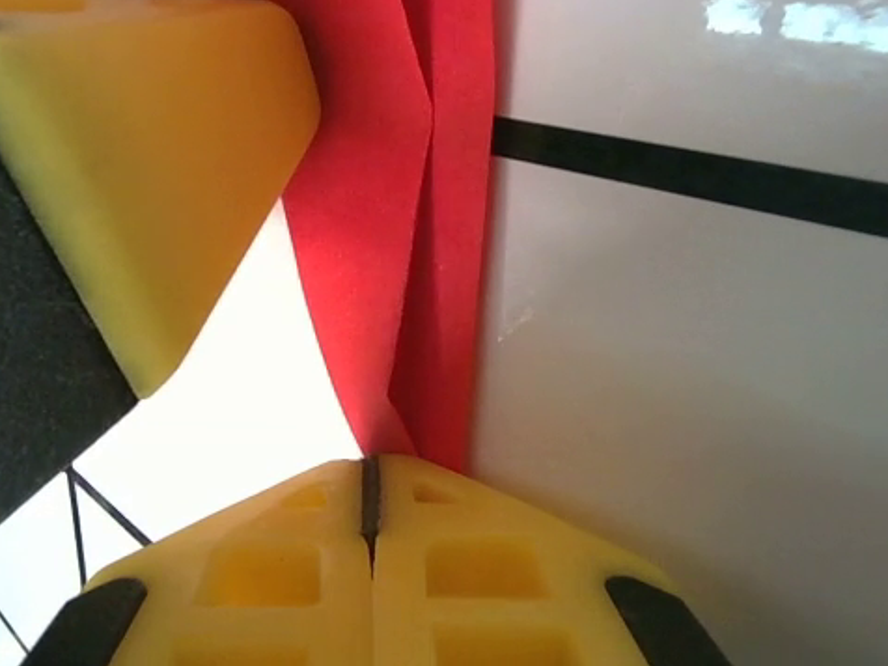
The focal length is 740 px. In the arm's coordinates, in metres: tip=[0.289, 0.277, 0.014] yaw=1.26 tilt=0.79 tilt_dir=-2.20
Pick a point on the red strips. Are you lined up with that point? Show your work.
Red strips: pixel (375, 146)
Where the gripper would land if it went straight down: (399, 482)
Offset right in the picture ≈ 0.000 m
Offset up in the picture ≈ 0.044 m
Picture right, in the arm's axes = (cos(yaw), sin(yaw)) = (cos(1.26), sin(1.26)) = (0.306, 0.952)
Picture up, in the arm's axes = (-sin(yaw), cos(yaw)) = (-0.952, 0.306)
Move = offset right × picture right + offset up × picture up = 0.000 × (0.306, 0.952) + 0.044 × (-0.952, 0.306) = (-0.042, 0.013) m
New position = tip + move = (0.289, 0.277) + (-0.042, 0.013) = (0.247, 0.290) m
Distance to move = √((-0.042)² + 0.013²) = 0.044 m
Lined up (within 0.02 m)? 0.044 ≥ 0.02, so no
